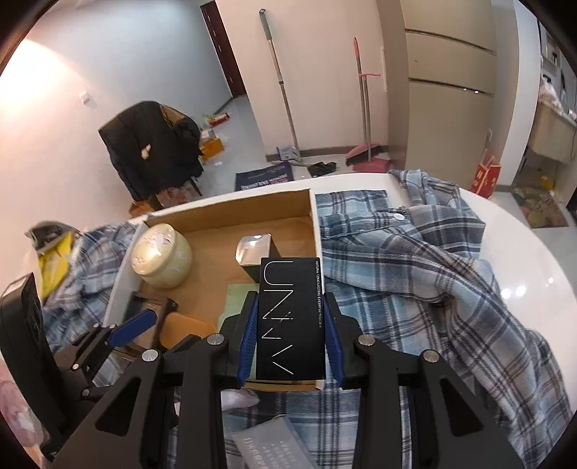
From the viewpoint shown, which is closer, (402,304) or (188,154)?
(402,304)

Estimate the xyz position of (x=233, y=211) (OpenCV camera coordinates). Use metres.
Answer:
(-0.062, -0.034, 0.251)

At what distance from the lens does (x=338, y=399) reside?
0.461 feet

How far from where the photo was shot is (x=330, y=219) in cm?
24.3

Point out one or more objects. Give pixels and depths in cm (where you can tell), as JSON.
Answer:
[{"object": "shirt", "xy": [415, 274], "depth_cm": 16.4}, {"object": "black carton", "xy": [291, 318], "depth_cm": 10.5}, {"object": "cardboard box", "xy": [314, 231]}]

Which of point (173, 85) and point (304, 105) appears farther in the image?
point (173, 85)

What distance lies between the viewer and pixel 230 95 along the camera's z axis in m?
3.45

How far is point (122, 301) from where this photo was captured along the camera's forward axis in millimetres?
210

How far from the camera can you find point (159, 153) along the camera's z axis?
1121 mm

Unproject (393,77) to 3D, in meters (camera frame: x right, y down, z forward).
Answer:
(0.594, -0.916, 0.880)

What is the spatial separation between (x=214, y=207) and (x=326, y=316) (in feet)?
0.64

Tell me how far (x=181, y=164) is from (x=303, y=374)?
4.815 ft

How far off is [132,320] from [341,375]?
0.631 feet

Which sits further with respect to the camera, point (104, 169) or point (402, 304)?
point (104, 169)

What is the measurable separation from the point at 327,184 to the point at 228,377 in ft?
0.91

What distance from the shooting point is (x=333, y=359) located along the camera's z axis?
0.254 ft

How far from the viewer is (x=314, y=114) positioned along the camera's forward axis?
1326 millimetres

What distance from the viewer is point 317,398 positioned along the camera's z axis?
0.14 metres
